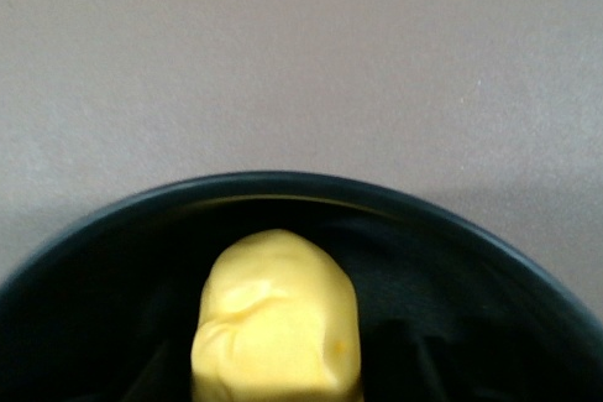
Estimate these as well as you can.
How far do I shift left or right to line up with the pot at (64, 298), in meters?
For the pot at (64, 298): 0.058 meters left.
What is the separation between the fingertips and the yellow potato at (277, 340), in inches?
Around 2.0 inches to the yellow potato at (277, 340).
